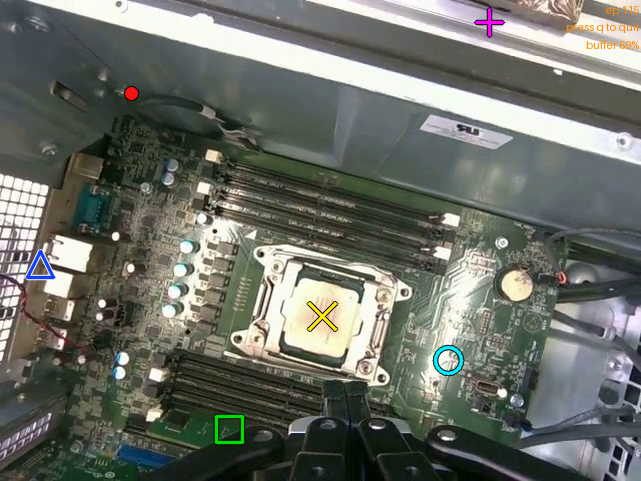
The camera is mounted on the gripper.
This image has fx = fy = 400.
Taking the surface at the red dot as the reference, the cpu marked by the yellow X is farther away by 4 cm.
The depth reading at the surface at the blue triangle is 22 cm.
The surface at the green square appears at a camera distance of 24 cm.
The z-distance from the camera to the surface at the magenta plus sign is 28 cm.
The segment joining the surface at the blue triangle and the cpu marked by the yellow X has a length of 16 cm.
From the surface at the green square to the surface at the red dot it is 20 cm.
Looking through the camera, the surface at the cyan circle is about 25 cm away.
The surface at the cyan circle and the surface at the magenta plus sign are 24 cm apart.
